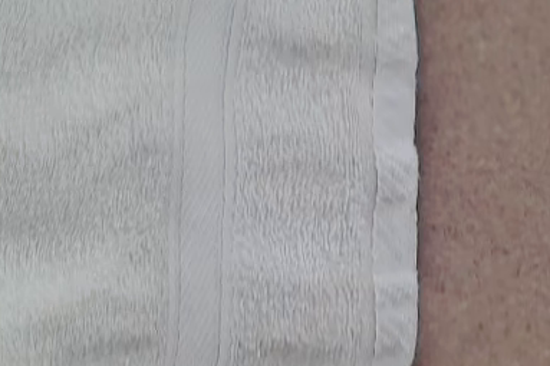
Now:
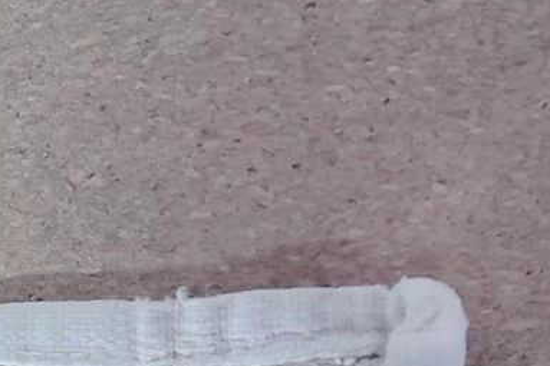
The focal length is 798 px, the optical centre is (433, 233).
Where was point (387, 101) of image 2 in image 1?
out of view
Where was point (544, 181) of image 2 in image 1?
out of view
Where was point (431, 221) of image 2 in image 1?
out of view
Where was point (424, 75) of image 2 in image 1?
out of view
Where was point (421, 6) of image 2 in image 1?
out of view
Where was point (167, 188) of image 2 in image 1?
out of view
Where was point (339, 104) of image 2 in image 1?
out of view
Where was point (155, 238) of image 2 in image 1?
out of view
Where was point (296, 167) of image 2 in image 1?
out of view
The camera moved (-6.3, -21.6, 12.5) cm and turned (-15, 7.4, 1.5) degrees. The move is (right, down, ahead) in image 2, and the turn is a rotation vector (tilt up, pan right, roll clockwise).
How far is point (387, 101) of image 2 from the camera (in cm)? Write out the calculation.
In image 1: out of view, so can't triangulate
Estimated depth ≈ 9.9 cm
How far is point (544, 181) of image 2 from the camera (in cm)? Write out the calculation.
In image 1: out of view, so can't triangulate
Estimated depth ≈ 10.0 cm
